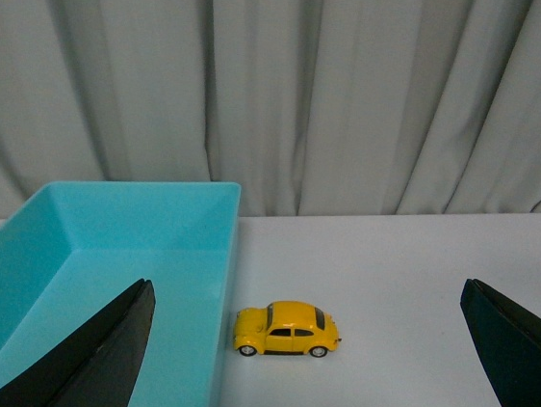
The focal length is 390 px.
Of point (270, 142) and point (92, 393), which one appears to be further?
point (270, 142)

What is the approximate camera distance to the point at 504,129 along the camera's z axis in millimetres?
504

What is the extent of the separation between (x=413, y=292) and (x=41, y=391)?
1.510ft

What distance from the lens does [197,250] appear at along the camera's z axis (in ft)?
1.674

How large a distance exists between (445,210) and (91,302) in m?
0.520

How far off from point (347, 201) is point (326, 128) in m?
0.131

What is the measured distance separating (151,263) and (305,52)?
1.069 feet

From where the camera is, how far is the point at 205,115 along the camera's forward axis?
19.55 inches

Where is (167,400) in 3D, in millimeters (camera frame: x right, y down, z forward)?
(-91, 175, 339)

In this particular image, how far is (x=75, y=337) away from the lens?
0.075 metres

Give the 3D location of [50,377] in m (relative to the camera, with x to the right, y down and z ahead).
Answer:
(-0.038, 0.030, 0.065)

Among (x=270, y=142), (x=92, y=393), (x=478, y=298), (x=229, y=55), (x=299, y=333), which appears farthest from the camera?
(x=270, y=142)

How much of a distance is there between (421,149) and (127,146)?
403 mm

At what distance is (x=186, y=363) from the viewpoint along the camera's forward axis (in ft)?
1.217

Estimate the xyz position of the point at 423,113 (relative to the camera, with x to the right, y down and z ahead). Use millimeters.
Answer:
(202, -119, 508)

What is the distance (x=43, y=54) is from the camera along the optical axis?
43.0 cm

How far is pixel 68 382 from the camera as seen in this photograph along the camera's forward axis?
0.065 m

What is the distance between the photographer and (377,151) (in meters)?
0.524

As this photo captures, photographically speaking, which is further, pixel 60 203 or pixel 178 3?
pixel 60 203

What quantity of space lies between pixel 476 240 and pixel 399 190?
12.8cm

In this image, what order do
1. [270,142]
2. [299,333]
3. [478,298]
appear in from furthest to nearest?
[270,142] → [299,333] → [478,298]

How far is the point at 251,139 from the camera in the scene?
512 mm

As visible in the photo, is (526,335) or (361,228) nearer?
(526,335)
